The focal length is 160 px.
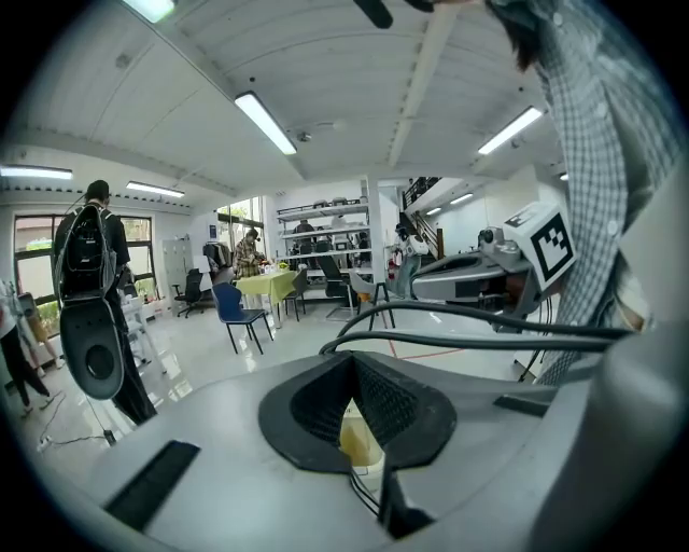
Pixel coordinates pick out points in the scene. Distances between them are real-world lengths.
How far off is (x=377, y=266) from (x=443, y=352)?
2135 millimetres

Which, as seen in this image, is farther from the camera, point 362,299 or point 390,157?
point 390,157

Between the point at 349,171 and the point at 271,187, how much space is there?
5.948ft

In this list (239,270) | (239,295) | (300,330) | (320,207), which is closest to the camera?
(239,295)

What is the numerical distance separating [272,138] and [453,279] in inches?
93.40

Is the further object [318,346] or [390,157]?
[390,157]

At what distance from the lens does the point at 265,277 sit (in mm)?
2229

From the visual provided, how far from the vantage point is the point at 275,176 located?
311.2 cm

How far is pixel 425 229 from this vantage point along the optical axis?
5626 millimetres

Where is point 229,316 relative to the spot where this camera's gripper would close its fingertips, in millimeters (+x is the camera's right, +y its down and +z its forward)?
(-1354, 424, 1482)

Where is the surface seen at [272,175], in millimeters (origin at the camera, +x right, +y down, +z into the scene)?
(-1629, -2152, 3036)

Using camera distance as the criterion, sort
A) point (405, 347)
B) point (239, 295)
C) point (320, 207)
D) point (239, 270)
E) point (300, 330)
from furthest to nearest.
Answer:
point (320, 207)
point (239, 270)
point (300, 330)
point (239, 295)
point (405, 347)

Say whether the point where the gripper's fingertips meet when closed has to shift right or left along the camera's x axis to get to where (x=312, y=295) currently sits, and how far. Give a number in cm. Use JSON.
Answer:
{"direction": "left", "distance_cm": 72.8}

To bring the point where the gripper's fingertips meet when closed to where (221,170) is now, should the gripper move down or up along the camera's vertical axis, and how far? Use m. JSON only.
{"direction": "up", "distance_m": 2.033}

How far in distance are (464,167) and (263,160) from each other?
4291 mm

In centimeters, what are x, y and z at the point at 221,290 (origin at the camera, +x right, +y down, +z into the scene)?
(-144.4, 18.2, 158.2)

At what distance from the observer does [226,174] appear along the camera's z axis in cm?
251.9

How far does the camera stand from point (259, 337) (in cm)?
196.5

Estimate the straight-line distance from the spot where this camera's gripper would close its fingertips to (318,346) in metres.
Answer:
1.860

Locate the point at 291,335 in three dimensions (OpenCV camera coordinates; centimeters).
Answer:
(-75.4, 81.2, 202.2)

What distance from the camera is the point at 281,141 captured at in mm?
1632

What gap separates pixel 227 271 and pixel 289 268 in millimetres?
3292

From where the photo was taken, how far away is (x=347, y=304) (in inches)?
120.14

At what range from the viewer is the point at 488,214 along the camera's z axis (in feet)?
12.385

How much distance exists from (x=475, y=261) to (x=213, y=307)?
469.0 centimetres

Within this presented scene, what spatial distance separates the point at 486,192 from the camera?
3.634 m

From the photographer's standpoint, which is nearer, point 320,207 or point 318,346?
point 318,346
